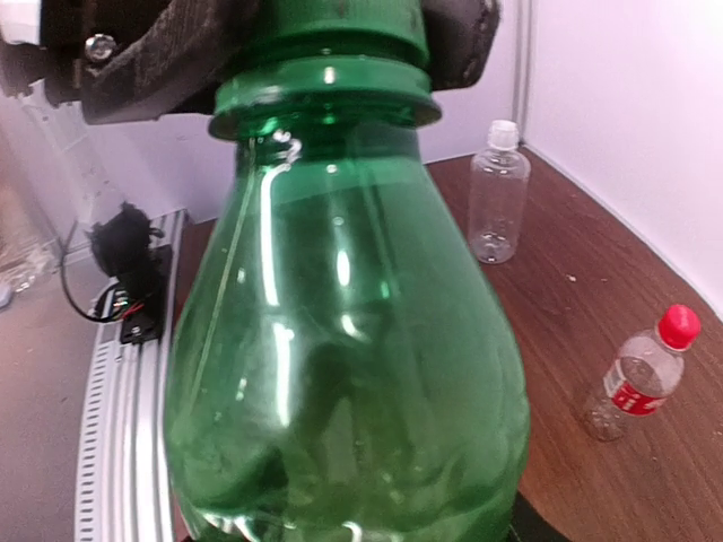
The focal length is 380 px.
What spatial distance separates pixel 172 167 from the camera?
614mm

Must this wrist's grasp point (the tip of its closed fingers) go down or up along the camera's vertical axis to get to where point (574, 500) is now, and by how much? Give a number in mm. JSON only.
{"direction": "down", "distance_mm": 152}

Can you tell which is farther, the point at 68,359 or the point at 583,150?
the point at 583,150

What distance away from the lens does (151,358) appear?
427mm

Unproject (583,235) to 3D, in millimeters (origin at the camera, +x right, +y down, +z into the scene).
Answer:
(327, -51, 516)

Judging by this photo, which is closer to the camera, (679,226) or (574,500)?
(574,500)

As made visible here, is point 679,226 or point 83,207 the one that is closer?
point 83,207

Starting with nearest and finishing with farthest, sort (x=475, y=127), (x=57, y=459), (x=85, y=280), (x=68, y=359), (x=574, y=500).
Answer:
(x=574, y=500), (x=57, y=459), (x=68, y=359), (x=85, y=280), (x=475, y=127)

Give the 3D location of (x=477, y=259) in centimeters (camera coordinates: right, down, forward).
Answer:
(14.6, -1.3, 49.5)

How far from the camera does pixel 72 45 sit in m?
0.063

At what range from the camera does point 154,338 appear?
0.449 meters

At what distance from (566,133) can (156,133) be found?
2.428 ft

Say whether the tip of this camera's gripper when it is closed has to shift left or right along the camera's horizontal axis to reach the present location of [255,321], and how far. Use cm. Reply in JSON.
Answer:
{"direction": "left", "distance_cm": 1.7}

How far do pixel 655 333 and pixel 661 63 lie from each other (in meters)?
0.415

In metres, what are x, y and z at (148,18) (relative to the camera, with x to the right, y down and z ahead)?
(-0.050, -0.057, 0.064)

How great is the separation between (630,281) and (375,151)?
1.725ft

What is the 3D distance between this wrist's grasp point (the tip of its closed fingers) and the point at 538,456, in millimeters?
288

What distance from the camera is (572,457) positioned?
0.294 meters

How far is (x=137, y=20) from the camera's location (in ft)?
0.210

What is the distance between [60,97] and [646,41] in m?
0.637

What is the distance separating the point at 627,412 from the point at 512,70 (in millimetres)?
686

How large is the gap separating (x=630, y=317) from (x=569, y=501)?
0.246 m

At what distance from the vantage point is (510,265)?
1.589ft

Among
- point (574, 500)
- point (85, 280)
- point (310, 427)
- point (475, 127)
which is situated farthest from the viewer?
point (475, 127)

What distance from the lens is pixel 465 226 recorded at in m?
0.551

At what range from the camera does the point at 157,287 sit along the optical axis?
50.4 cm

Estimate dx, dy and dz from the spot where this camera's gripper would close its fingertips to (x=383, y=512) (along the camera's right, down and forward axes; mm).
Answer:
(1, -20, -46)
